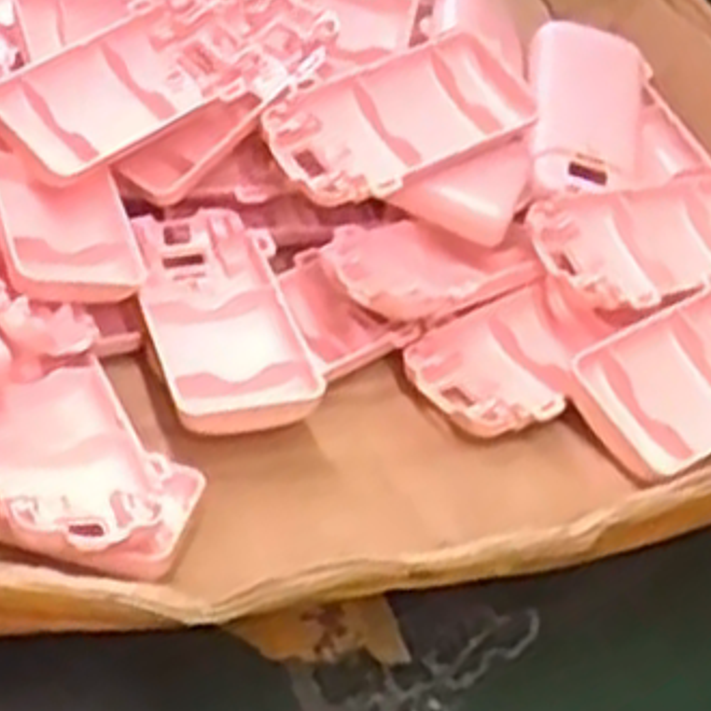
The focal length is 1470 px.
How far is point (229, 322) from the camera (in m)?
0.461
